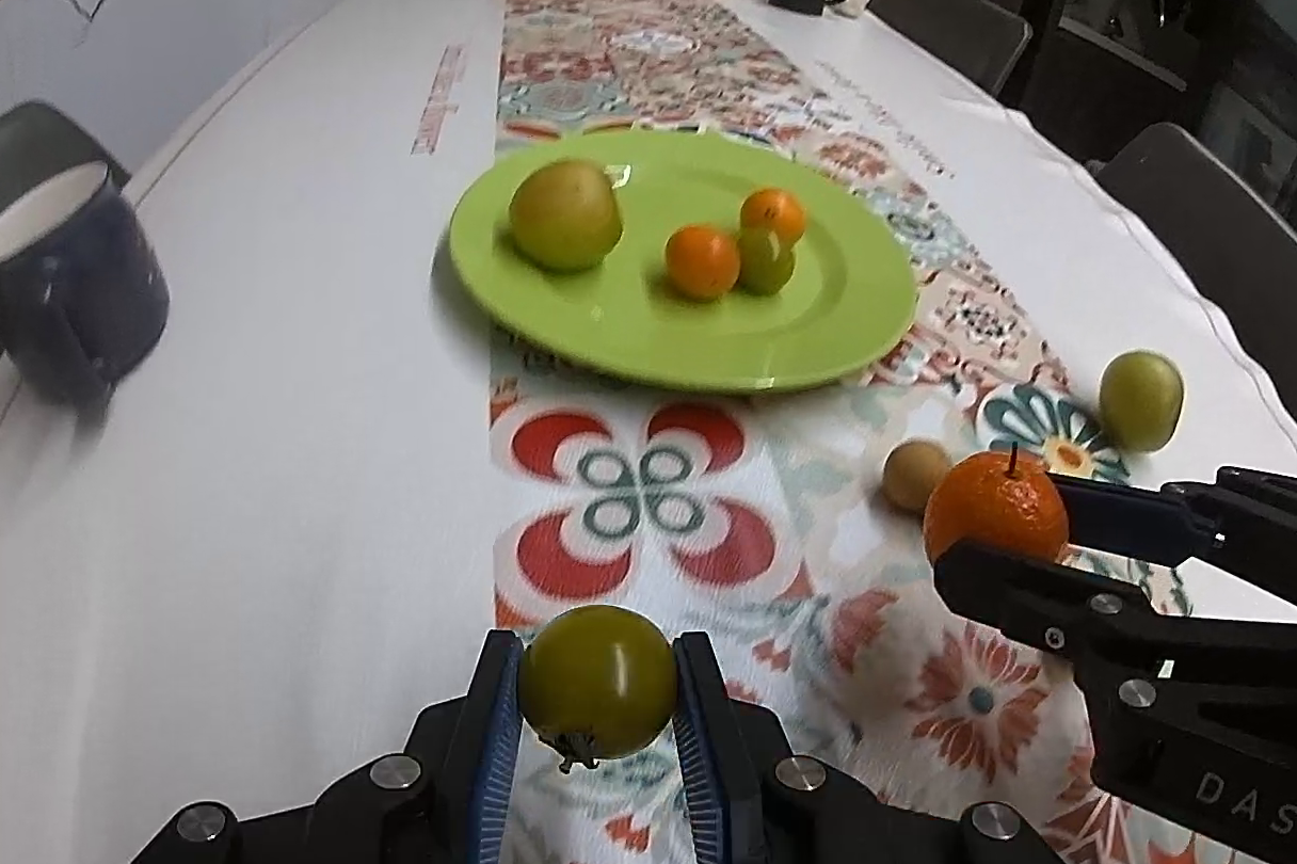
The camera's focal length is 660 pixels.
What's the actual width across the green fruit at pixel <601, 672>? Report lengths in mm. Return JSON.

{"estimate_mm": 27}

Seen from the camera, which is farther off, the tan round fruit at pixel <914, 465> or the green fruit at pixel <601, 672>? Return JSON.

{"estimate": "tan round fruit"}

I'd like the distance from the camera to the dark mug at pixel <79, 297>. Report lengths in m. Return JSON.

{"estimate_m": 0.202}

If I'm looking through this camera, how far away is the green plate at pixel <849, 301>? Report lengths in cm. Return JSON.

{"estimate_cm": 27.0}

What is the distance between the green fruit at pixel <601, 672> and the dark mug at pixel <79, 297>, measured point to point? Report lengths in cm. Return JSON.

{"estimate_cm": 26.2}

